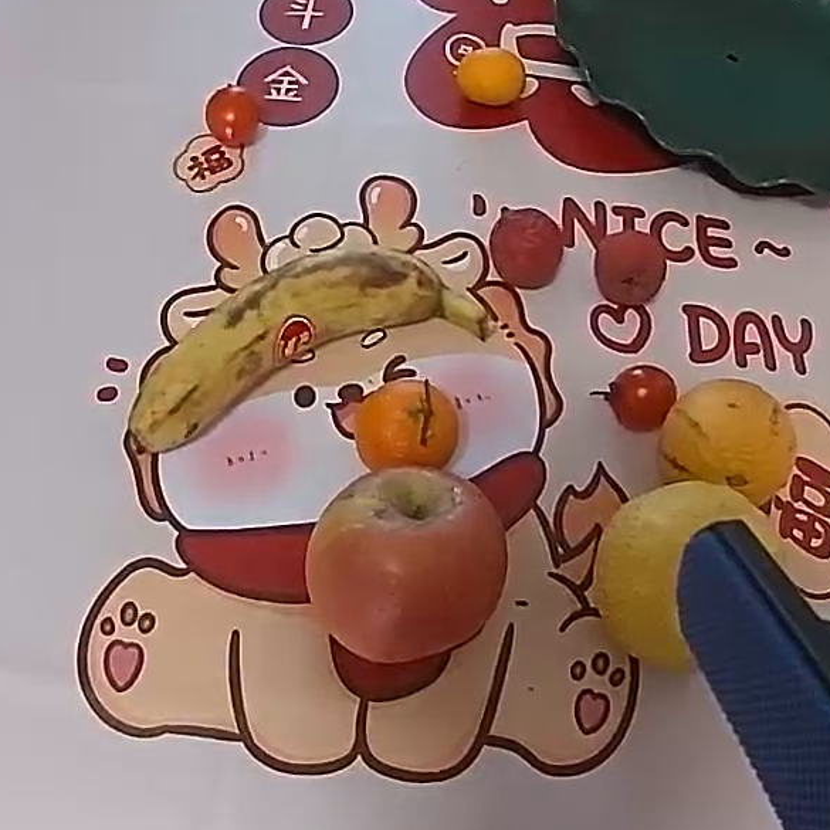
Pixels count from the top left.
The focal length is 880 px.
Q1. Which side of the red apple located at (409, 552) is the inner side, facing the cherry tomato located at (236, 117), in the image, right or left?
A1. Left

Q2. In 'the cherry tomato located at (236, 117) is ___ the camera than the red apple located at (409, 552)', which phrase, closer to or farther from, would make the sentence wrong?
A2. Closer to

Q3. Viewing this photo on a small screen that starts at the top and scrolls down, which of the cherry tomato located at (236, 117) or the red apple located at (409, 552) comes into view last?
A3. The red apple

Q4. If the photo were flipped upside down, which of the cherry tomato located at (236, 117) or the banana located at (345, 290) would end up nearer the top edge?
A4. The banana

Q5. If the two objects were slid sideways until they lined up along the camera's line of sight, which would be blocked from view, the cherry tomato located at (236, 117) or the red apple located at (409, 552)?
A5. The cherry tomato

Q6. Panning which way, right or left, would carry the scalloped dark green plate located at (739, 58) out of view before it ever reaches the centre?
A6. Left

